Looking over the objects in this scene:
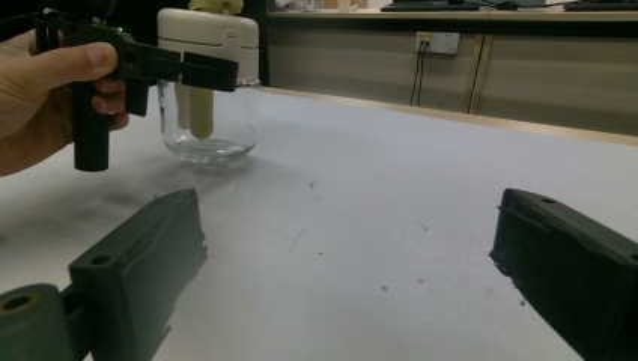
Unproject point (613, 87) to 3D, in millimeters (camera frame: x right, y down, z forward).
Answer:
(1048, -328, 1156)

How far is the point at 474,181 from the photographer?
0.282 metres

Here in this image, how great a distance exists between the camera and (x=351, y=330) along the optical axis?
16.2 centimetres

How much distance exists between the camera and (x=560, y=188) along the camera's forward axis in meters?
0.270

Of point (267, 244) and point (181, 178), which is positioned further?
point (181, 178)

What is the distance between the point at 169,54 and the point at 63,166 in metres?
0.213

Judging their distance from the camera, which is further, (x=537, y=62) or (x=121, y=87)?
(x=537, y=62)

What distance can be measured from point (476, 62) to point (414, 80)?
25.4 centimetres

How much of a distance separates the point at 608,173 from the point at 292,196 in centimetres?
28.3

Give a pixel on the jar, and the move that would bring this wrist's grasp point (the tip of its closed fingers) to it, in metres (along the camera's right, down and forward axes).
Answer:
[205,113], offset (-0.100, -0.060, 0.150)

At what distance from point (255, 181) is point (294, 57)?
1.529 metres

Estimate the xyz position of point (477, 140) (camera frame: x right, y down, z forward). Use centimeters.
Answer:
(17.5, -4.3, 35.9)

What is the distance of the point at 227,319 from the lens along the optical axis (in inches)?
6.65

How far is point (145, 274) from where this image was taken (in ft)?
0.219

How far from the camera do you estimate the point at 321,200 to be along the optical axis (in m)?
0.262

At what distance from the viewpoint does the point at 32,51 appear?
22.2 cm

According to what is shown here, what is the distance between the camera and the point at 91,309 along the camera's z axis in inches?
2.39

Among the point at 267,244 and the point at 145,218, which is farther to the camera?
the point at 267,244
